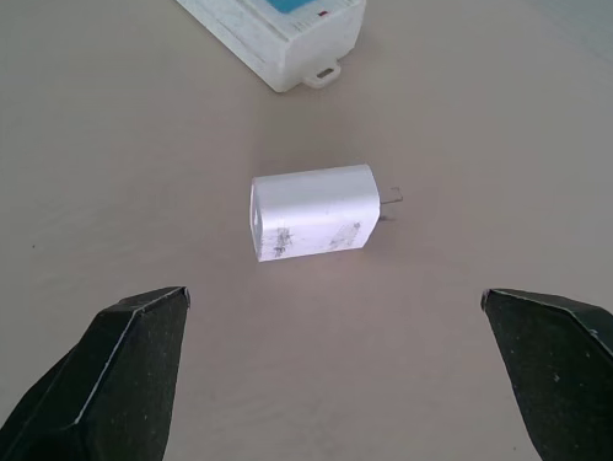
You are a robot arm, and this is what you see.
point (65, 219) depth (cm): 20.8
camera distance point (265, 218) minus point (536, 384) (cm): 10.2
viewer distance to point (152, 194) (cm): 22.3
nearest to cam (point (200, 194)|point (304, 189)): point (304, 189)
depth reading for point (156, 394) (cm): 8.1
